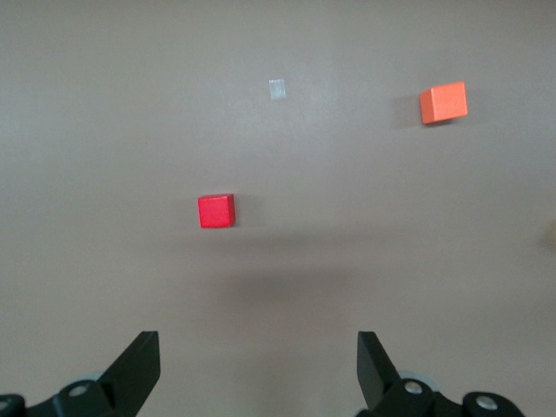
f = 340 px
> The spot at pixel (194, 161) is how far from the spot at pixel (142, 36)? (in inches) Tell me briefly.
~8.4 in
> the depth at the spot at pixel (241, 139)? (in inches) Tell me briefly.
The spot at pixel (241, 139) sits about 21.9 in away.
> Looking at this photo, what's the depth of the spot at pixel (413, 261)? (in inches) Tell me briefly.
The spot at pixel (413, 261) sits about 22.8 in away.
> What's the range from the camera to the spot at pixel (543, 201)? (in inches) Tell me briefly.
Looks like 21.9 in.
